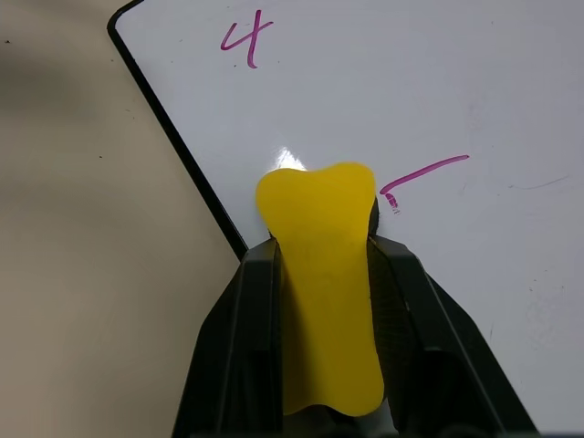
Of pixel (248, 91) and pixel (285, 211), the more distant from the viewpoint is pixel (248, 91).
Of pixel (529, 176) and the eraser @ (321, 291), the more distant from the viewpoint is pixel (529, 176).
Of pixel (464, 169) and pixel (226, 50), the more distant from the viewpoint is pixel (226, 50).
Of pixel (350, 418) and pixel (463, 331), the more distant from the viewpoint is pixel (350, 418).
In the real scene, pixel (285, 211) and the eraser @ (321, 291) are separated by 24 millimetres, point to point.
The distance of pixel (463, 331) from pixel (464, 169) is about 74 millimetres.
